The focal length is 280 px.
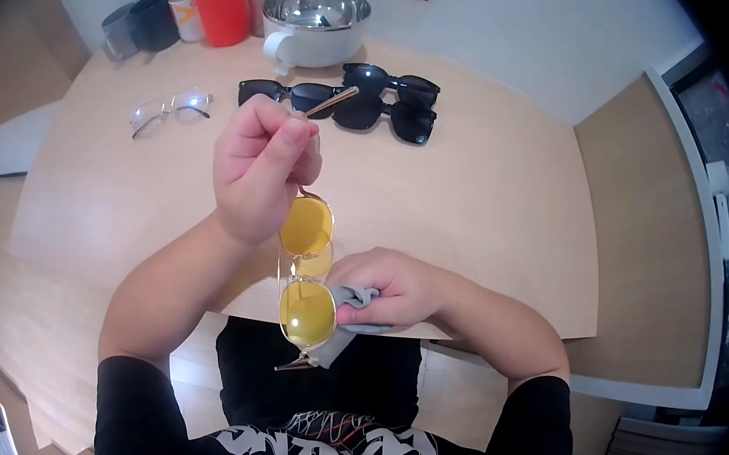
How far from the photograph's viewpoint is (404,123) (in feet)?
1.202

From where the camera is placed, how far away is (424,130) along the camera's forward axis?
37.6cm

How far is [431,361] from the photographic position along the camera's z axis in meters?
1.069

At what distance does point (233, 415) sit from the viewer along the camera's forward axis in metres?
0.411

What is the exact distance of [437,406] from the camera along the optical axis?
96.8 centimetres

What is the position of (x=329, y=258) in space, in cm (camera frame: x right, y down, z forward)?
(-3.9, 3.5, 31.3)

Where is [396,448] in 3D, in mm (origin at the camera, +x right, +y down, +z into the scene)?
(40, 222, 216)

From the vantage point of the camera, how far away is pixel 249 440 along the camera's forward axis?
213mm

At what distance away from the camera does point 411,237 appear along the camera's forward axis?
340 millimetres

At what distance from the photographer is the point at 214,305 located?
0.254 m

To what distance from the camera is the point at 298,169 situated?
19.5 centimetres

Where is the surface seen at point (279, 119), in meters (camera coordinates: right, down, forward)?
(-0.050, -0.068, 0.156)
